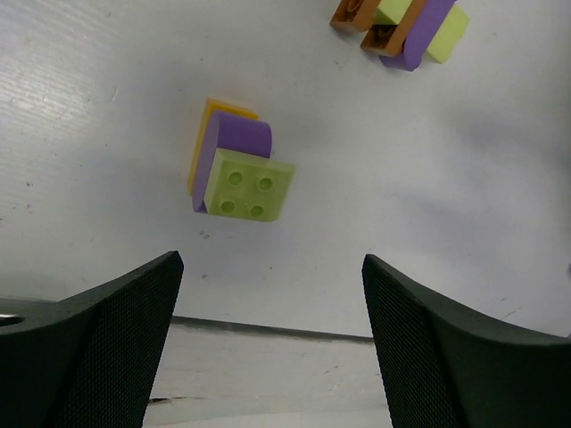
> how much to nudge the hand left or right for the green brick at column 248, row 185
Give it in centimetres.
left 1.4 centimetres
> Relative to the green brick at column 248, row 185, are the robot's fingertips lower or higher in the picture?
lower
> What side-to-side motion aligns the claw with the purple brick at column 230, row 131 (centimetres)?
left 2.4 centimetres
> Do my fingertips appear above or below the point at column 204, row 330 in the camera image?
above
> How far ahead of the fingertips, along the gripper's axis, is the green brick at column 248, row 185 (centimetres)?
4.8 centimetres
